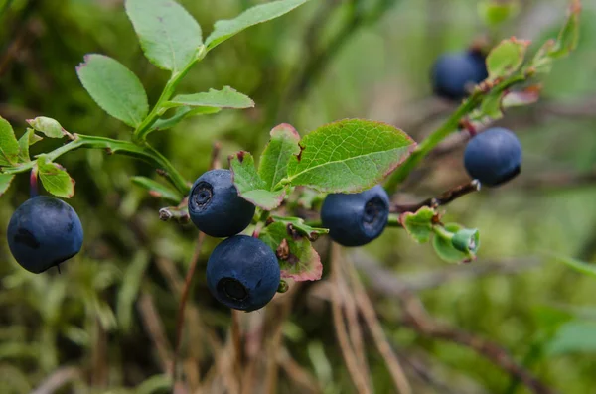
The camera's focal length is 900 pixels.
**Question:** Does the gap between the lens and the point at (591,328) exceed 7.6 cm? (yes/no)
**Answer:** yes

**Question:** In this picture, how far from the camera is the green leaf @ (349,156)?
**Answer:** about 10 cm

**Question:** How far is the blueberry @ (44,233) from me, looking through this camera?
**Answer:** about 10 cm

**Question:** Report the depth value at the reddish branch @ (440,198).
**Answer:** about 12 cm

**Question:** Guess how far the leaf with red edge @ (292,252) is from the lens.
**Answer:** about 11 cm

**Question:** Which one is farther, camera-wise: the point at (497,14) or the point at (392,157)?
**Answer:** the point at (497,14)

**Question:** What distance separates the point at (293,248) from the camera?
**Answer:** about 11 cm

